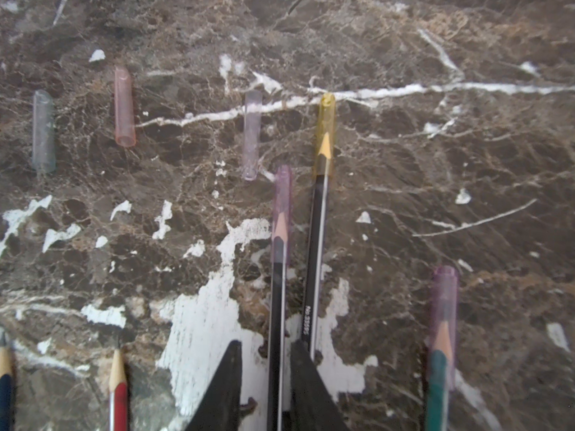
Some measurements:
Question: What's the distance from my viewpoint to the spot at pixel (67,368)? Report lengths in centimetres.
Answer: 10 cm

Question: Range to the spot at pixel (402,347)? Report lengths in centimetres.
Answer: 12 cm

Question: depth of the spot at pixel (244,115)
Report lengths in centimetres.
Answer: 14 cm

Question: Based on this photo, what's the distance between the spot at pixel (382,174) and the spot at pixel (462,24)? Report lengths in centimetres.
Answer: 11 cm

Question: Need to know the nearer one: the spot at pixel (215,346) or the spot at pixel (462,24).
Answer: the spot at pixel (215,346)

